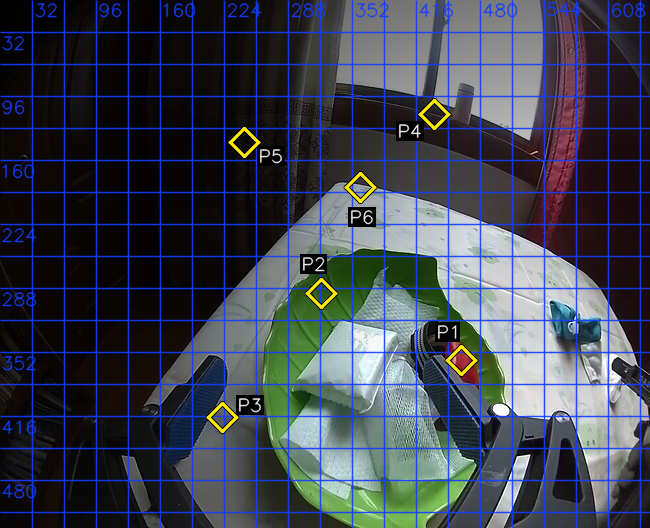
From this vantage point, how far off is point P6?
About 51.1 centimeters
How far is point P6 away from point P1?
About 44.4 centimeters
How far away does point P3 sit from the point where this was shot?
About 14.9 centimeters
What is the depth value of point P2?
About 21.8 centimeters
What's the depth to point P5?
About 75.1 centimeters
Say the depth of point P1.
About 15.5 centimeters
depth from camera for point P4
About 65.0 centimeters
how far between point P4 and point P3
About 95.4 centimeters
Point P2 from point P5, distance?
About 79.6 centimeters
